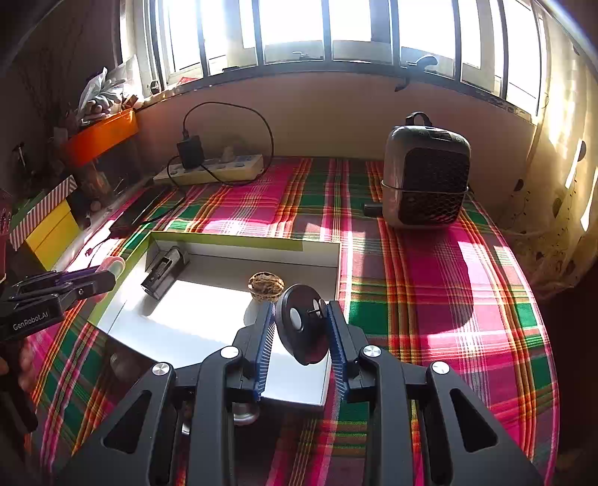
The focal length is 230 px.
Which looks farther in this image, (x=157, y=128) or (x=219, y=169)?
(x=157, y=128)

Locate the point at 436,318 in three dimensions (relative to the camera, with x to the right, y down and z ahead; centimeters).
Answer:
(13.4, 6.5, 18.5)

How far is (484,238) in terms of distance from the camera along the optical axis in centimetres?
26.1

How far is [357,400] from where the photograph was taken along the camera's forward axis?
2.62 inches

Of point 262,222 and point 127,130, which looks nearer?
point 262,222

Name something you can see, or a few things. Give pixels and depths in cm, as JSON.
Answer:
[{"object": "plaid cloth", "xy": [430, 299], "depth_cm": 20.2}, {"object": "walnut", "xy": [266, 286], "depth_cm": 19.8}, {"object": "dark round disc", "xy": [303, 325], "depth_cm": 10.8}]

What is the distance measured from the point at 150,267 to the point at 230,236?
5.02 inches

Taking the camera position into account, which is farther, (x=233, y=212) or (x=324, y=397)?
(x=233, y=212)

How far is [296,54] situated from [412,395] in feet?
1.85

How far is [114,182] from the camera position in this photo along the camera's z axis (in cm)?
44.7

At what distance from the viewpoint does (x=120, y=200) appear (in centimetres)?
45.3

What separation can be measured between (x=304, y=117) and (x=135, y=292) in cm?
44.5

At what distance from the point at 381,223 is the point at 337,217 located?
0.06 m

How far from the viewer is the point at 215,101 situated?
425 millimetres

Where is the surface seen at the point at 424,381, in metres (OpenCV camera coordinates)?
(0.045, 0.046, 0.063)

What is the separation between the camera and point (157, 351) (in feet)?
0.57

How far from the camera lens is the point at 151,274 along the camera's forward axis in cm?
22.2

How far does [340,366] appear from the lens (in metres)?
0.08
